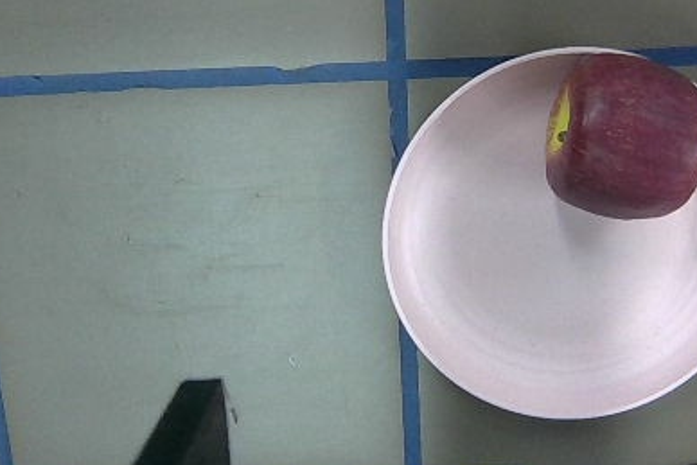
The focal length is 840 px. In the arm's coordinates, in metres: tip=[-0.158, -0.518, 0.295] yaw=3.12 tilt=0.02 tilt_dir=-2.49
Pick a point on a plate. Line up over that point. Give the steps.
Plate: pixel (547, 322)
Spot straight below the gripper: (445, 162)
Error right in the picture: about 0.055 m
Error up in the picture: about -0.093 m
Picture right, in the arm's axes = (cos(yaw), sin(yaw)) = (cos(3.12), sin(3.12)) = (-1.000, 0.022)
Picture up, in the arm's axes = (-sin(yaw), cos(yaw)) = (-0.022, -1.000)
Move = error right * picture right + error up * picture up = 0.055 * (-1.000, 0.022) + (-0.093) * (-0.022, -1.000) = (-0.053, 0.094) m
Goal = tip + move = (-0.158, -0.518) + (-0.053, 0.094) = (-0.211, -0.424) m
Length of the move = sqrt((-0.053)^2 + 0.094^2) = 0.108 m
Already lined up (within 0.02 m)? 0.108 >= 0.02, so no
